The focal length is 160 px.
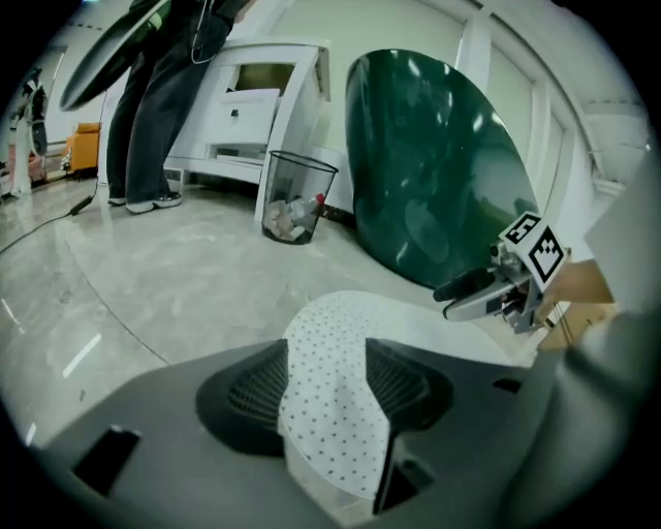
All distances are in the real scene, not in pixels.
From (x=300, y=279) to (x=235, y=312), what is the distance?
0.157 m

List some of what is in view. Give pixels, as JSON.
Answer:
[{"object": "wire bin", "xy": [297, 197]}]

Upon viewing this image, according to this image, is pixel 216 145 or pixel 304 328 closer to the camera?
pixel 304 328

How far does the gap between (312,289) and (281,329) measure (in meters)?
0.121

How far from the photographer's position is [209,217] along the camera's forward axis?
0.482 meters

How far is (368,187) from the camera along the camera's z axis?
18.49 inches

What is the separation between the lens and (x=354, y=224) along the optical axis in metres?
1.000

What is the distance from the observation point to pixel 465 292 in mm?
209

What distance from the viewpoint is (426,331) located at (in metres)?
0.303

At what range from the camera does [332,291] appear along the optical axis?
34.0 cm

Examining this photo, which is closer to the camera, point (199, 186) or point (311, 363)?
point (311, 363)

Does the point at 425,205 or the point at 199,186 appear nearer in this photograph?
the point at 425,205

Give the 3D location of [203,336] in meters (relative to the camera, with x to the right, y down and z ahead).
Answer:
(-0.166, 0.095, 0.161)

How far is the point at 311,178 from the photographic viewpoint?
1.373 feet

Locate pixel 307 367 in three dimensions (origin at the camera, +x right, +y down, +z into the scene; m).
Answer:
(-0.029, 0.131, 0.176)

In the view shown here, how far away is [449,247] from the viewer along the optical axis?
412mm

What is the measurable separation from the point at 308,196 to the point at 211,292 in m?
0.375

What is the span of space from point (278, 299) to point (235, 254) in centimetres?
17.7
